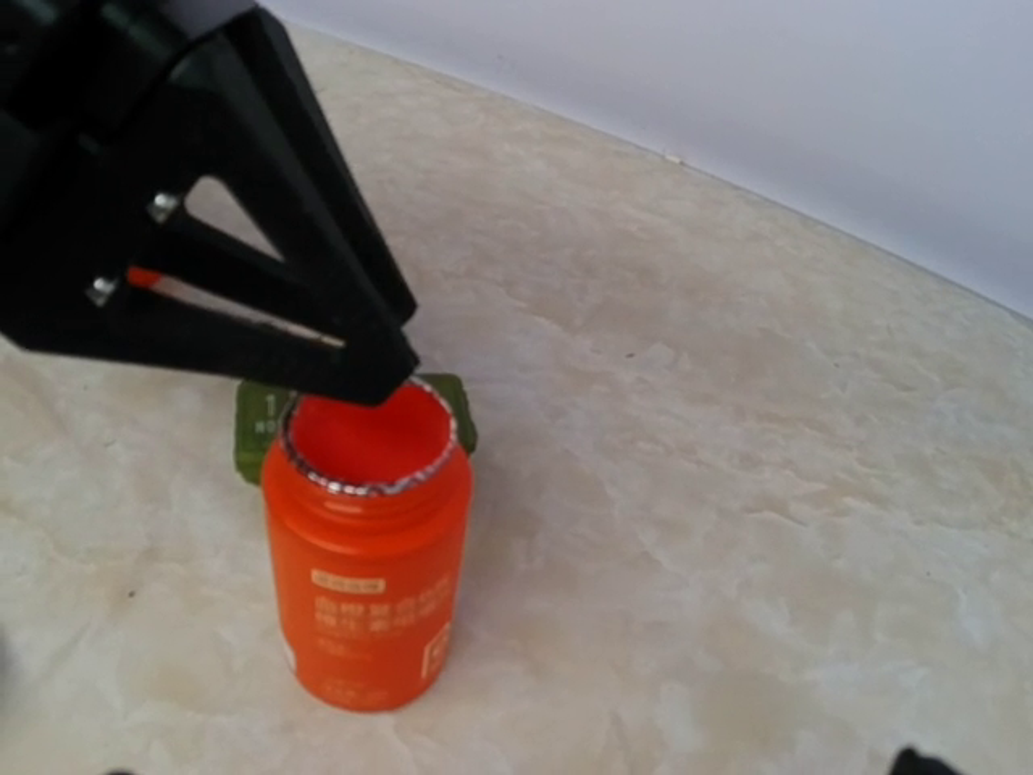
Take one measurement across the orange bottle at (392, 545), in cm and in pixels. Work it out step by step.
Actual span ~ 4.9 cm
Endpoints: (273, 561), (464, 536)
Span in pixels = sqrt((464 - 273)**2 + (561 - 536)**2) = 193 px
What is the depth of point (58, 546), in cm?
27.0
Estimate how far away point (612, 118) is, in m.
0.606
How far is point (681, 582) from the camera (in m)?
0.298
